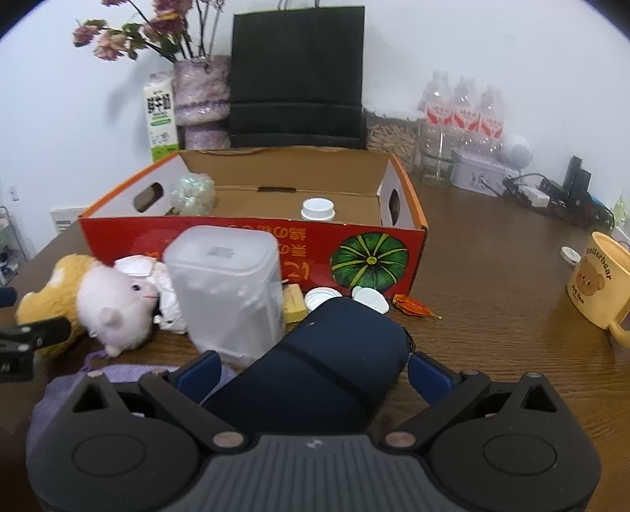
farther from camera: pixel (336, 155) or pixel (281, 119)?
pixel (281, 119)
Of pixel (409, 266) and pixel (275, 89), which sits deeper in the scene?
pixel (275, 89)
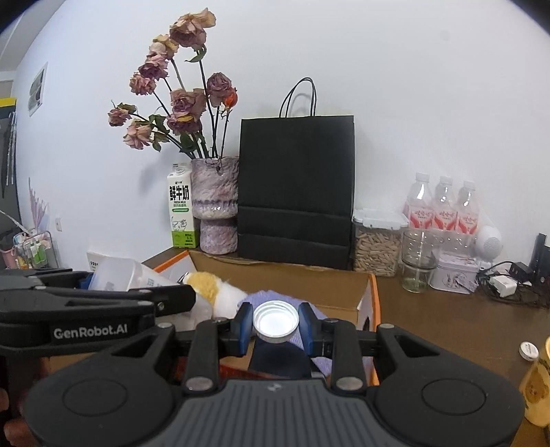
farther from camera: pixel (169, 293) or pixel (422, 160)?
pixel (422, 160)
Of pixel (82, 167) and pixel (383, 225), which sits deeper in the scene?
pixel (82, 167)
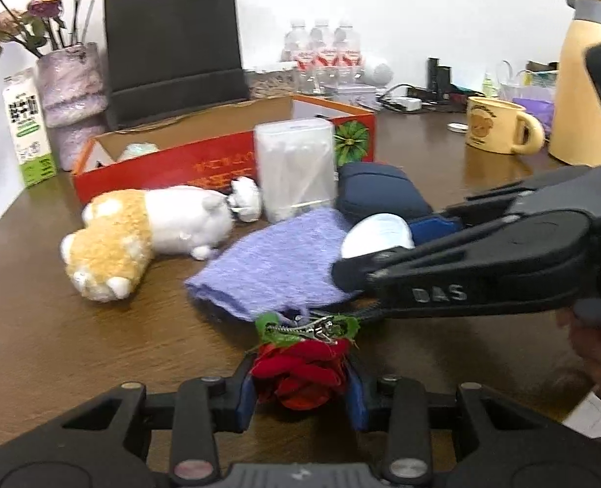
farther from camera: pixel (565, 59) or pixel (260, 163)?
pixel (565, 59)
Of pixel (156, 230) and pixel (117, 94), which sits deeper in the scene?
pixel (117, 94)
